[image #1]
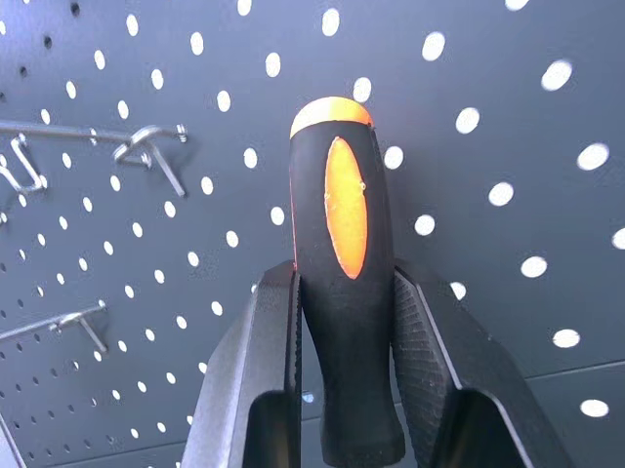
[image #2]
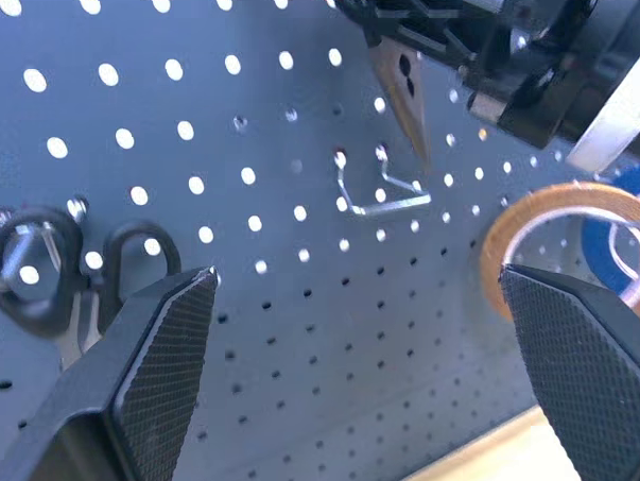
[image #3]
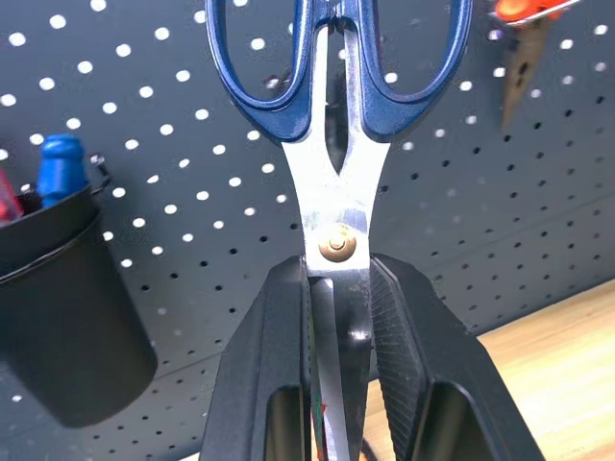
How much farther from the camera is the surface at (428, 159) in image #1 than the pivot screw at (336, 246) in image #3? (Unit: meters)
0.031 m
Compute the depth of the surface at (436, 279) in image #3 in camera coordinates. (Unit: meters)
about 0.320 m
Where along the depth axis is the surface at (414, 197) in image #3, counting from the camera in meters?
about 0.278 m
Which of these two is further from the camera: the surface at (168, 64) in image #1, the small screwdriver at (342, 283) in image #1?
the surface at (168, 64) in image #1
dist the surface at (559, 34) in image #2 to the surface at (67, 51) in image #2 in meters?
about 0.160 m
